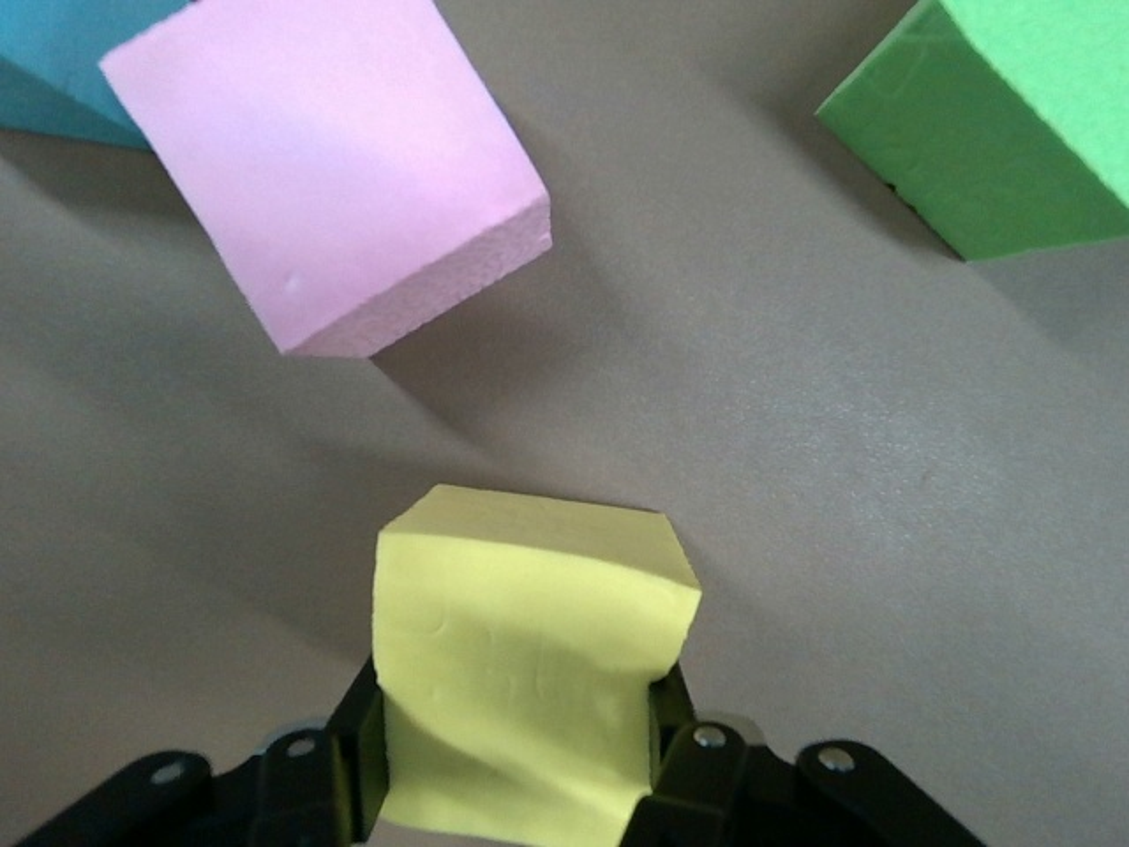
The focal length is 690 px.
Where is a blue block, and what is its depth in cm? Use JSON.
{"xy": [57, 92], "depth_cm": 14.5}
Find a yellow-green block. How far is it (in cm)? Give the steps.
Pixel: (531, 616)
Edges: (374, 649), (647, 686)
Apparent size = √((647 - 374)² + (686 - 649)²) = 275 px
True size ≈ 5.3 cm
Distance from the camera = focal length × true size / apparent size = 690 × 5.3 / 275 = 13.3 cm
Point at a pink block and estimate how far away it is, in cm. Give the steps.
Pixel: (358, 180)
Edges: (205, 227), (469, 64)
Apparent size = √((469 - 205)² + (227 - 64)²) = 310 px
True size ≈ 5.8 cm
Distance from the camera = focal length × true size / apparent size = 690 × 5.8 / 310 = 12.9 cm
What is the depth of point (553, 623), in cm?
13.1
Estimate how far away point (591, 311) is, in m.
0.19
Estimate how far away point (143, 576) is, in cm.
19.2
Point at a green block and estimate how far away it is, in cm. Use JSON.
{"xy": [990, 106], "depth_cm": 13.4}
